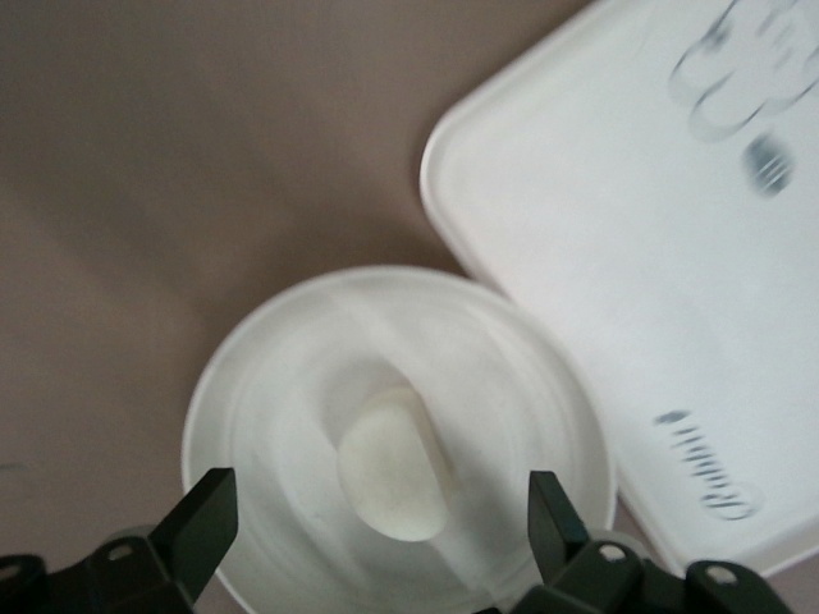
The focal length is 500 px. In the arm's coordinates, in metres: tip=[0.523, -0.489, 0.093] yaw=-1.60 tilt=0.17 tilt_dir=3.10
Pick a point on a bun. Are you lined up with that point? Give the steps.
Bun: at (389, 468)
Going straight down, the gripper lands at: (391, 407)
Error right in the image ≈ -0.001 m
Error up in the image ≈ -0.026 m
Image right, in the arm's axes = (cos(yaw), sin(yaw)) = (cos(-1.60), sin(-1.60)) = (-0.029, -1.000)
Image up, in the arm's axes = (-sin(yaw), cos(yaw)) = (1.000, -0.029)
Move = error right × image right + error up × image up = -0.001 × (-0.029, -1.000) + (-0.026) × (1.000, -0.029) = (-0.026, 0.002) m
Goal = tip + move = (0.523, -0.489) + (-0.026, 0.002) = (0.497, -0.487) m
Distance to move = √((-0.026)² + 0.002²) = 0.026 m
Lined up (within 0.02 m)? 0.026 ≥ 0.02, so no
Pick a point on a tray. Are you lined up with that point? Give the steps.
Tray: at (640, 257)
Going straight down, the gripper lands at: (391, 407)
Error right in the image ≈ 0.116 m
Error up in the image ≈ 0.066 m
Image right, in the arm's axes = (cos(yaw), sin(yaw)) = (cos(-1.60), sin(-1.60)) = (-0.029, -1.000)
Image up, in the arm's axes = (-sin(yaw), cos(yaw)) = (1.000, -0.029)
Move = error right × image right + error up × image up = 0.116 × (-0.029, -1.000) + 0.066 × (1.000, -0.029) = (0.063, -0.118) m
Goal = tip + move = (0.523, -0.489) + (0.063, -0.118) = (0.586, -0.607) m
Distance to move = √(0.063² + (-0.118)²) = 0.134 m
Lined up (within 0.02 m)? 0.134 ≥ 0.02, so no
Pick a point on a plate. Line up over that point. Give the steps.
Plate: at (256, 344)
Going straight down, the gripper lands at: (391, 407)
Error right in the image ≈ -0.060 m
Error up in the image ≈ 0.032 m
Image right, in the arm's axes = (cos(yaw), sin(yaw)) = (cos(-1.60), sin(-1.60)) = (-0.029, -1.000)
Image up, in the arm's axes = (-sin(yaw), cos(yaw)) = (1.000, -0.029)
Move = error right × image right + error up × image up = -0.060 × (-0.029, -1.000) + 0.032 × (1.000, -0.029) = (0.034, 0.059) m
Goal = tip + move = (0.523, -0.489) + (0.034, 0.059) = (0.557, -0.430) m
Distance to move = √(0.034² + 0.059²) = 0.068 m
Lined up before moving (within 0.02 m)? 0.068 ≥ 0.02, so no
